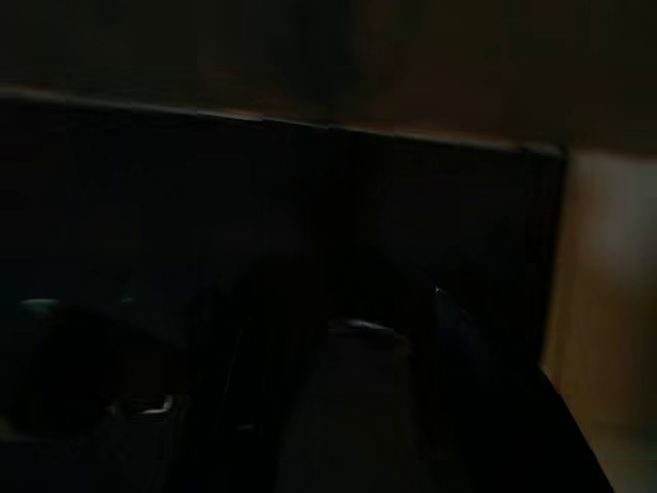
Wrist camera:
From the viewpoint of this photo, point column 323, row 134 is 555 millimeters away.
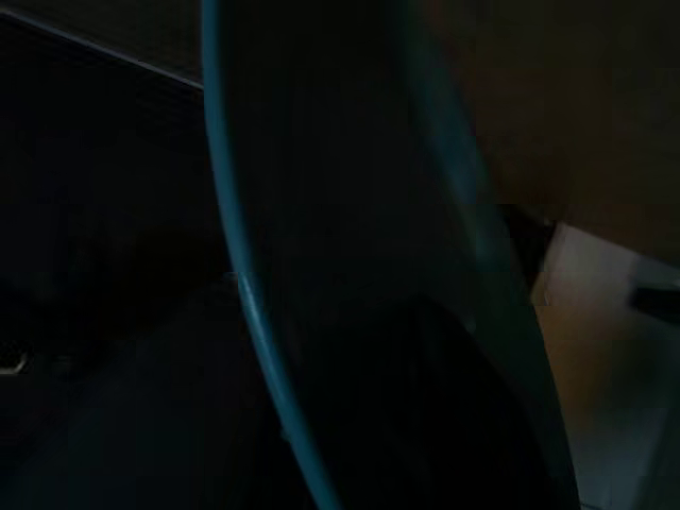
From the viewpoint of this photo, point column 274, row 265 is 74 millimeters away.
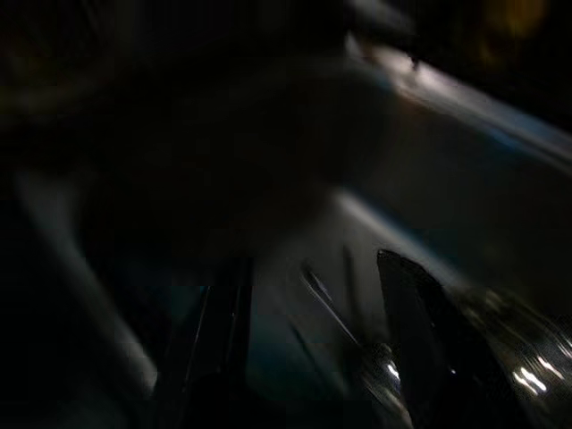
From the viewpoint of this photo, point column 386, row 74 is 377 millimeters away.
